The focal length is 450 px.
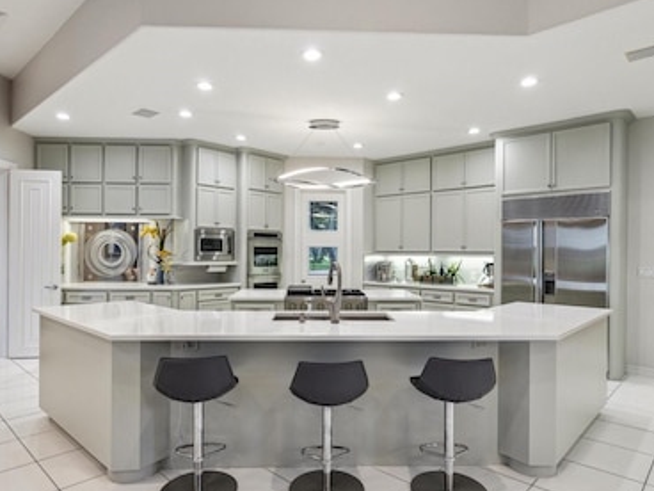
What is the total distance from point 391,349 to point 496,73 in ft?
7.72

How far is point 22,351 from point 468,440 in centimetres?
508

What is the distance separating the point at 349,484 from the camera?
8.15 feet

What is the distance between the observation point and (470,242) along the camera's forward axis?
19.9 ft

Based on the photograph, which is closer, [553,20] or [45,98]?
[553,20]

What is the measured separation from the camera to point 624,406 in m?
3.86

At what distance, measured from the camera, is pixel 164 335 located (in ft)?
7.99

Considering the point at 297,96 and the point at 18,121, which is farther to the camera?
the point at 18,121

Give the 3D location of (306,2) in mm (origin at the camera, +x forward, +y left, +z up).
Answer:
(2835, 130, 1498)

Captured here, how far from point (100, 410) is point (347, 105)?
3.32 meters

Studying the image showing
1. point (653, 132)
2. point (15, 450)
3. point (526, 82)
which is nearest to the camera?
point (15, 450)

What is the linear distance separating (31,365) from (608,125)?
671 cm

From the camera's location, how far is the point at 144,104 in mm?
4401

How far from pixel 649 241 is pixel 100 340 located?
5206 mm

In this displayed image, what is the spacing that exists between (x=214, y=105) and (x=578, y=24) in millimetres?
3114

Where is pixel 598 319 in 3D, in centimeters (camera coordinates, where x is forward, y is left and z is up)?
(316, -190, -52)

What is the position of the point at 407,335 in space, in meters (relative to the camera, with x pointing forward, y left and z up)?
(2.42, -0.43, -0.49)

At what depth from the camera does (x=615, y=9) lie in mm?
2634

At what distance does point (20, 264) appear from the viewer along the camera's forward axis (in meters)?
5.14

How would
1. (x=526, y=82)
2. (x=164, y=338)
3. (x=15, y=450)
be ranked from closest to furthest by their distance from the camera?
(x=164, y=338) < (x=15, y=450) < (x=526, y=82)

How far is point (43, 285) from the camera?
205 inches

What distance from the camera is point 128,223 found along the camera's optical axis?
605cm

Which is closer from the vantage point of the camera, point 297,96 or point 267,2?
point 267,2
